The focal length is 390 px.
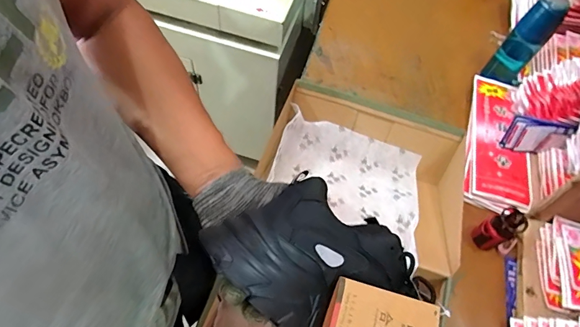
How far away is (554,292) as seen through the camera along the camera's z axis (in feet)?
2.179

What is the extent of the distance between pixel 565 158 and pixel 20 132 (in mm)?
884

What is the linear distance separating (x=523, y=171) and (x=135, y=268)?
2.462ft

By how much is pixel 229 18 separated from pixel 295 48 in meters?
0.294

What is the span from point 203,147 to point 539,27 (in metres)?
0.742

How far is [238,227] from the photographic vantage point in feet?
1.069

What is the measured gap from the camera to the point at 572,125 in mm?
755

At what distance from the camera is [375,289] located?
12.89 inches

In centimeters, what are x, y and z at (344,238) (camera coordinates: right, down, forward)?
(4.7, 6.4, 33.6)

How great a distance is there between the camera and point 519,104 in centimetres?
84.9

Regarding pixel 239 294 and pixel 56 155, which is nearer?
pixel 56 155

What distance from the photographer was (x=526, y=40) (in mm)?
824

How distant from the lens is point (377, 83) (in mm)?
920

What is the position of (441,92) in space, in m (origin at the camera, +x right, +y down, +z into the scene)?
(0.362, -0.170, 0.939)

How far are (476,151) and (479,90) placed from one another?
0.169 metres

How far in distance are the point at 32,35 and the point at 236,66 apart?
87.7 centimetres

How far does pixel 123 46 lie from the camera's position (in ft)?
1.296

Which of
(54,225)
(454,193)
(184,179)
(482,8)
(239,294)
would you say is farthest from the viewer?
(482,8)

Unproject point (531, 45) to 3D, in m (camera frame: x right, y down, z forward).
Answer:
(0.506, -0.247, 0.826)

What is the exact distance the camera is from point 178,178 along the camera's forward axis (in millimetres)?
419

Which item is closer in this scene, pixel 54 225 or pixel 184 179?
pixel 54 225

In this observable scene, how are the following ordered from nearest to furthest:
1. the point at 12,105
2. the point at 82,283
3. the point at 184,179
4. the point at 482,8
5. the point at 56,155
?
1. the point at 12,105
2. the point at 56,155
3. the point at 82,283
4. the point at 184,179
5. the point at 482,8

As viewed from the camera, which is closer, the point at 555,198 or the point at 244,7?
the point at 555,198
